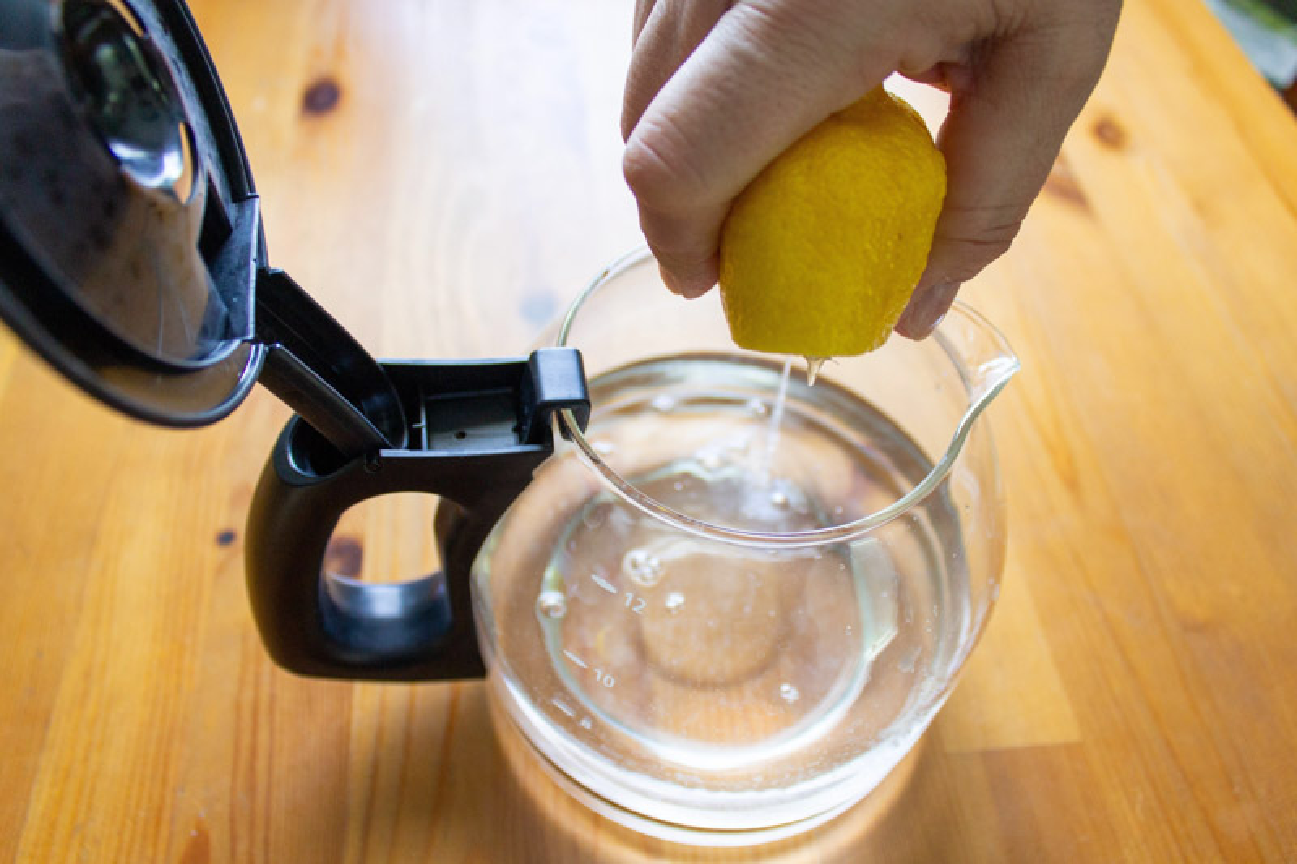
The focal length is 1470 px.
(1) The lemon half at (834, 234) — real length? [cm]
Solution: approximately 6.4 centimetres
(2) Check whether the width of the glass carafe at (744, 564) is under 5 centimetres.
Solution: no
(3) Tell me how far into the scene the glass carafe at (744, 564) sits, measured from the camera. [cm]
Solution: approximately 40.0 centimetres
